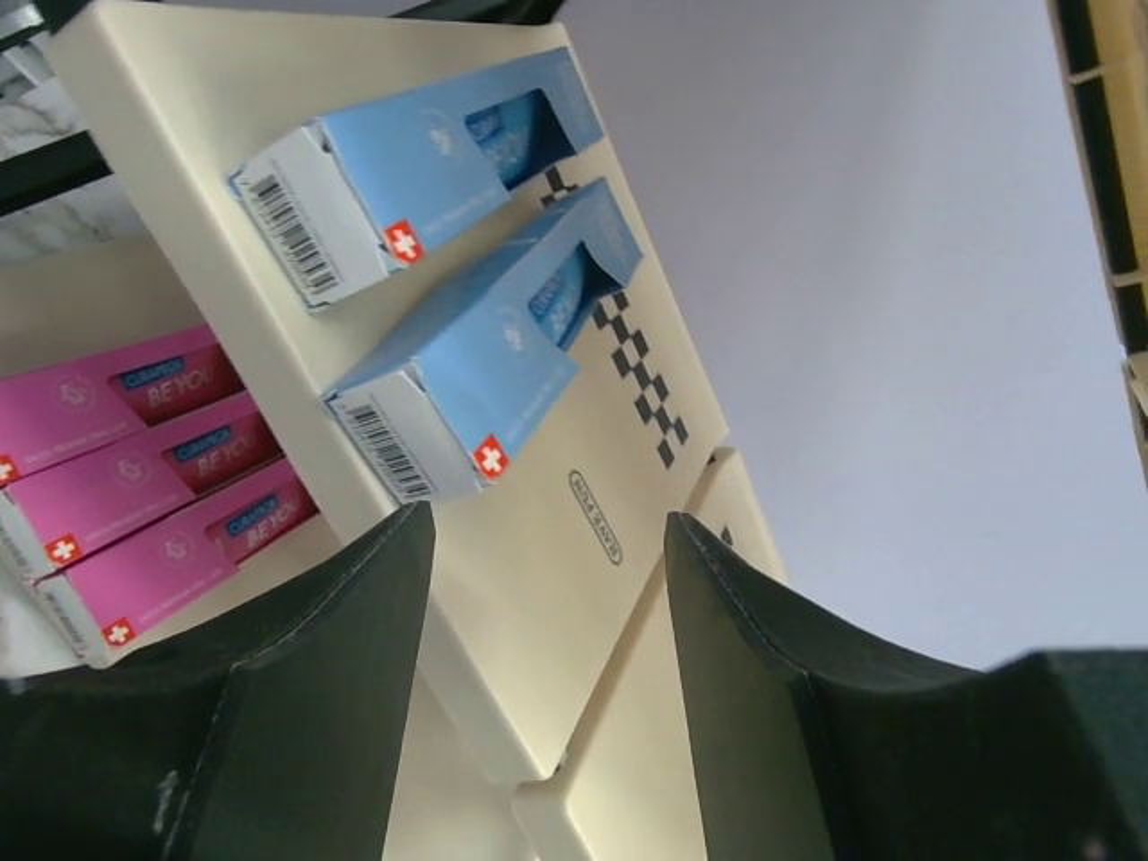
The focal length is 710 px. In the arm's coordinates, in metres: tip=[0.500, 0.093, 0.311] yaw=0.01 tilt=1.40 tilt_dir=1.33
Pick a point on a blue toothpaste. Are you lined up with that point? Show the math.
Blue toothpaste: pixel (556, 304)
Going straight down, the gripper lands at: (78, 619)
Offset right in the picture: about 0.042 m
Offset up in the picture: about 0.090 m
Picture right, in the arm's axes = (cos(yaw), sin(yaw)) = (cos(0.01), sin(0.01)) = (1.000, 0.010)
Picture up, in the arm's axes = (-sin(yaw), cos(yaw)) = (-0.010, 1.000)
Move = offset right * picture right + offset up * picture up = 0.042 * (1.000, 0.010) + 0.090 * (-0.010, 1.000) = (0.041, 0.090) m
New position = tip + move = (0.500, 0.093) + (0.041, 0.090) = (0.541, 0.183) m
Distance to move = sqrt(0.041^2 + 0.090^2) = 0.099 m
Lined up (within 0.02 m)? 0.099 >= 0.02, so no
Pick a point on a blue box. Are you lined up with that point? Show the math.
Blue box: pixel (381, 180)
Going straight down, the gripper lands at: (78, 619)
Offset right in the picture: about -0.039 m, ignoring height (the point only appears right of the landing spot because of the viewpoint)
Offset up in the picture: about 0.075 m
Picture right, in the arm's axes = (cos(yaw), sin(yaw)) = (cos(0.01), sin(0.01)) = (1.000, 0.010)
Picture up, in the arm's axes = (-sin(yaw), cos(yaw)) = (-0.010, 1.000)
Move = offset right * picture right + offset up * picture up = -0.039 * (1.000, 0.010) + 0.075 * (-0.010, 1.000) = (-0.040, 0.075) m
New position = tip + move = (0.500, 0.093) + (-0.040, 0.075) = (0.460, 0.168) m
Distance to move = sqrt((-0.040)^2 + 0.075^2) = 0.085 m
Lined up (within 0.02 m)? 0.085 >= 0.02, so no
